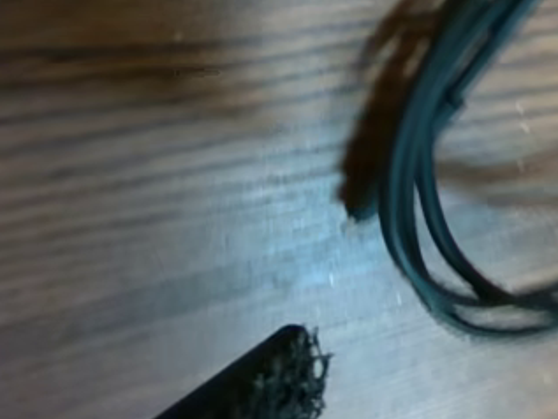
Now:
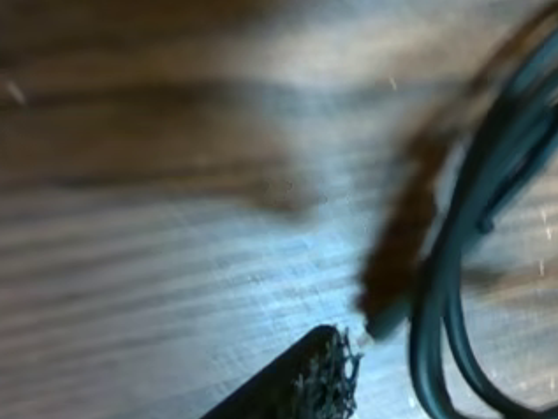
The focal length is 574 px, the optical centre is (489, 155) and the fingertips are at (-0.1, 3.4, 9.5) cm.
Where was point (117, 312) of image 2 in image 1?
[107, 191]
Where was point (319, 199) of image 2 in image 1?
[296, 85]
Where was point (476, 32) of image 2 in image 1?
out of view
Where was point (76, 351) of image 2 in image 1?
[71, 229]
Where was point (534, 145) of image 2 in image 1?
[495, 21]
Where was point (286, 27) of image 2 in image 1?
out of view
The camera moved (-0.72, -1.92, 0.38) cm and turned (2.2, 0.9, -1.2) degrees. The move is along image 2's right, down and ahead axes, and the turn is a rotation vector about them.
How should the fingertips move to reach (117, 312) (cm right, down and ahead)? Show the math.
In image 1: (107, 191)
Lens distortion: small
Without the rotation = (107, 191) rotated by (-2.2, -0.9, 1.2) degrees = (92, 205)
Shift in y = 205 - 312 = -107 px
Pixels from centre = 205 - 155 = 50 px
Depth = (focal length * move down - pixels from centre * move ahead) / shift = (574 * (-1.92) - 50 * 0.38) / (-107) = (-1102.08 - 19) / (-107) = -1121.08 / (-107) = 10.5 cm
Right of the camera = (x - centre x) * depth / focal length = (117 - 489) * 10.5 / 574 = -6.8 cm
Down from the camera = (y - centre y) * depth / focal length = (312 - 155) * 10.5 / 574 = 2.9 cm
From the fingertips = (right, down, depth) - fingertips = (-6.8, 2.9, 10.5) - (-0.1, 3.4, 9.5) = (-6.7, -0.5, 1.0) cm
Between the fingers? no
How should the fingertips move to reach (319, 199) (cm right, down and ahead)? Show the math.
In image 1: (296, 85)
Lens distortion: small
Without the rotation = (296, 85) rotated by (-2.2, -0.9, 1.2) degrees = (288, 103)
Shift in y = 103 - 199 = -96 px
Pixels from centre = 103 - 155 = -52 px
Depth = (focal length * move down - pixels from centre * move ahead) / shift = (574 * (-1.92) - (-52) * 0.38) / (-96) = (-1102.08 - (-19.76)) / (-96) = -1082.32 / (-96) = 11.3 cm
Right of the camera = (x - centre x) * depth / focal length = (319 - 489) * 11.3 / 574 = -3.3 cm
Down from the camera = (y - centre y) * depth / focal length = (199 - 155) * 11.3 / 574 = 0.9 cm
From the fingertips = (right, down, depth) - fingertips = (-3.3, 0.9, 11.3) - (-0.1, 3.4, 9.5) = (-3.2, -2.5, 1.8) cm
Between the fingers? no
